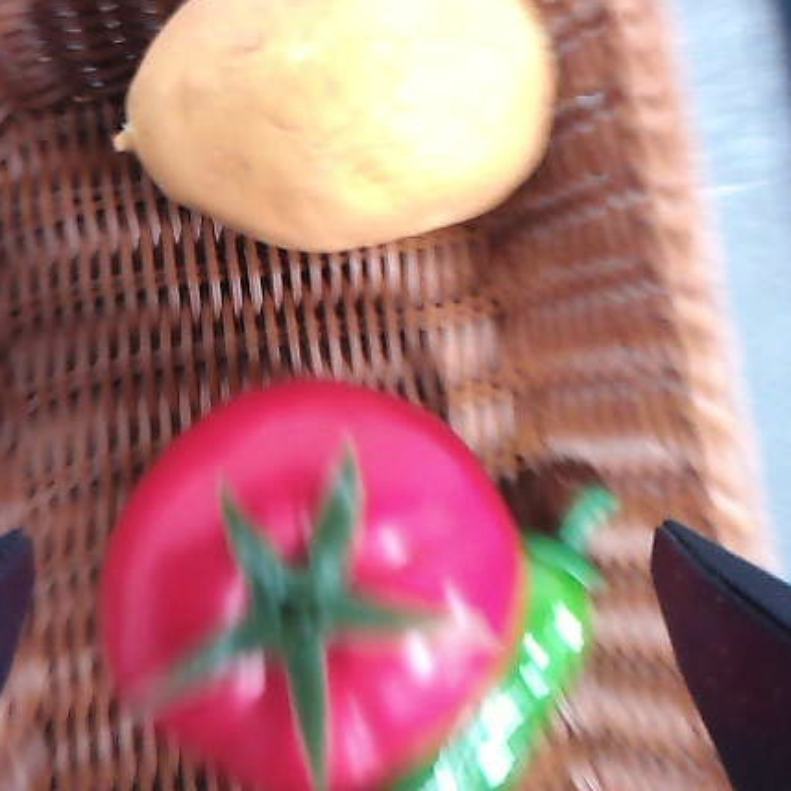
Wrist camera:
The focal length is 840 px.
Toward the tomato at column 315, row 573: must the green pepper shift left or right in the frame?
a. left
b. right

a. left

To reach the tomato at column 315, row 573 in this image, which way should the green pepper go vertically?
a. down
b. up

b. up

